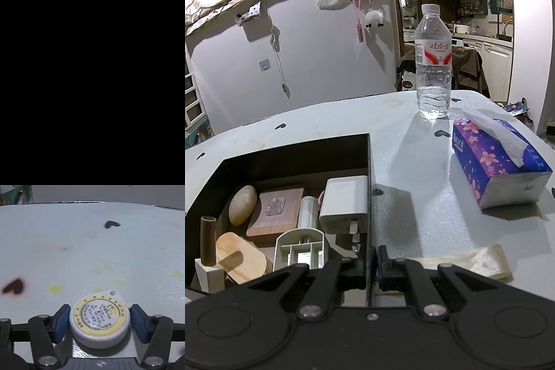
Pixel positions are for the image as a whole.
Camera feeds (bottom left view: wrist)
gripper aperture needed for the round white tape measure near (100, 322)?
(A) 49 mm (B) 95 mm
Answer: (A)
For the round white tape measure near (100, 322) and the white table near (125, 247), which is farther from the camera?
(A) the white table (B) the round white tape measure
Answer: (A)
